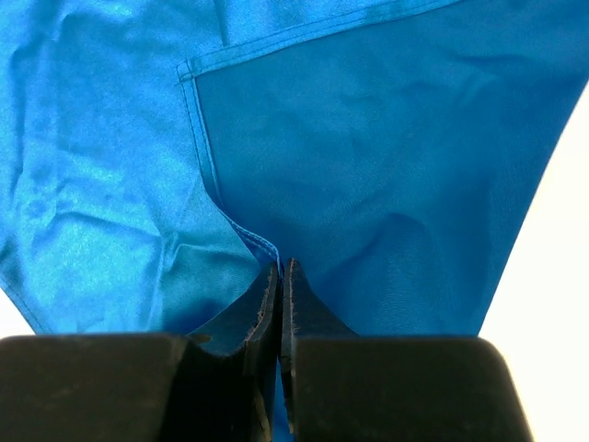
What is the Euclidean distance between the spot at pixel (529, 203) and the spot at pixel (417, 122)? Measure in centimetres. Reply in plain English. Somewhere around 6.6 cm.
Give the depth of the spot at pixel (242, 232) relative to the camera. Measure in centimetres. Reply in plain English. Maybe 20.3 cm.
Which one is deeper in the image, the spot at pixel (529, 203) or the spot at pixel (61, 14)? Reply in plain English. The spot at pixel (61, 14), it's more distant.
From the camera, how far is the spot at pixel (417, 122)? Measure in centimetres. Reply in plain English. Approximately 17.7 cm.
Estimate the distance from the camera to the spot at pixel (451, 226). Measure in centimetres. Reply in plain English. It's 17.7 cm away.
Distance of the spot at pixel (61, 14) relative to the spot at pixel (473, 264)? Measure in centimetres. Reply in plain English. Around 25.9 cm.
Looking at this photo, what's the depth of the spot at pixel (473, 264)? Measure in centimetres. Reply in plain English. 17.7 cm from the camera.
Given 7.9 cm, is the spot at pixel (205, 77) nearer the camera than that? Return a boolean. False
